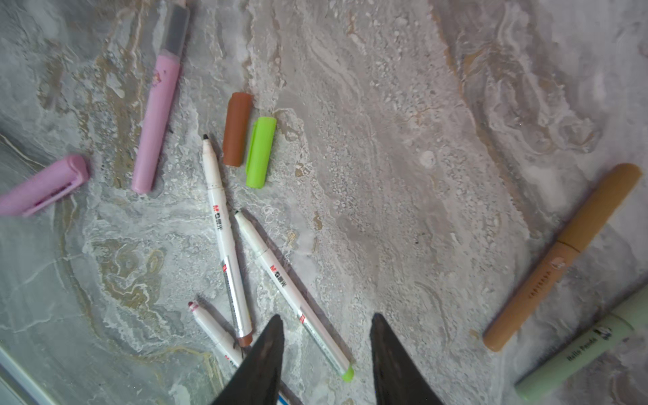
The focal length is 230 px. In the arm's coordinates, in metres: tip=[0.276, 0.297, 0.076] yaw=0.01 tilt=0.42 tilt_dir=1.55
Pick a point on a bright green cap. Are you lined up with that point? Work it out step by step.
Bright green cap: pixel (266, 123)
Going straight down, the gripper lands at: (324, 273)
Gap right in the picture ~ -0.035 m
Gap up in the picture ~ 0.091 m
Picture right, in the arm's axes = (cos(yaw), sin(yaw)) = (cos(0.01), sin(0.01)) = (1.000, 0.010)
Picture up, in the arm's axes = (-sin(yaw), cos(yaw)) = (-0.010, 1.000)
Move = gap right * picture right + gap up * picture up = -0.035 * (1.000, 0.010) + 0.091 * (-0.010, 1.000) = (-0.036, 0.091) m
New position = tip + move = (0.276, 0.297) + (-0.036, 0.091) = (0.240, 0.388) m
Length of the move = sqrt((-0.036)**2 + 0.091**2) = 0.098 m
Lined up (within 0.02 m)? 0.098 >= 0.02, so no
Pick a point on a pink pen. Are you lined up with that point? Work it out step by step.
Pink pen: pixel (167, 63)
Going straight down, the gripper lands at: (324, 273)
Gap right in the picture ~ -0.095 m
Gap up in the picture ~ 0.123 m
Picture right, in the arm's axes = (cos(yaw), sin(yaw)) = (cos(0.01), sin(0.01)) = (1.000, 0.010)
Picture up, in the arm's axes = (-sin(yaw), cos(yaw)) = (-0.010, 1.000)
Move = gap right * picture right + gap up * picture up = -0.095 * (1.000, 0.010) + 0.123 * (-0.010, 1.000) = (-0.096, 0.122) m
New position = tip + move = (0.276, 0.297) + (-0.096, 0.122) = (0.180, 0.419) m
Length of the move = sqrt((-0.096)**2 + 0.122**2) = 0.155 m
Lined up (within 0.02 m)? 0.155 >= 0.02, so no
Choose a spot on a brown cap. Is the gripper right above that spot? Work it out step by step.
Brown cap: pixel (239, 106)
Going straight down, the gripper lands at: (324, 273)
Gap right in the picture ~ -0.052 m
Gap up in the picture ~ 0.101 m
Picture right, in the arm's axes = (cos(yaw), sin(yaw)) = (cos(0.01), sin(0.01)) = (1.000, 0.010)
Picture up, in the arm's axes = (-sin(yaw), cos(yaw)) = (-0.010, 1.000)
Move = gap right * picture right + gap up * picture up = -0.052 * (1.000, 0.010) + 0.101 * (-0.010, 1.000) = (-0.053, 0.100) m
New position = tip + move = (0.276, 0.297) + (-0.053, 0.100) = (0.223, 0.397) m
Length of the move = sqrt((-0.053)**2 + 0.100**2) = 0.113 m
Lined up (within 0.02 m)? 0.113 >= 0.02, so no
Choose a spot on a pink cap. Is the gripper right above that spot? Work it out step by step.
Pink cap: pixel (66, 176)
Going straight down, the gripper lands at: (324, 273)
Gap right in the picture ~ -0.163 m
Gap up in the picture ~ 0.061 m
Picture right, in the arm's axes = (cos(yaw), sin(yaw)) = (cos(0.01), sin(0.01)) = (1.000, 0.010)
Picture up, in the arm's axes = (-sin(yaw), cos(yaw)) = (-0.010, 1.000)
Move = gap right * picture right + gap up * picture up = -0.163 * (1.000, 0.010) + 0.061 * (-0.010, 1.000) = (-0.164, 0.059) m
New position = tip + move = (0.276, 0.297) + (-0.164, 0.059) = (0.112, 0.356) m
Length of the move = sqrt((-0.164)**2 + 0.059**2) = 0.174 m
Lined up (within 0.02 m)? 0.174 >= 0.02, so no
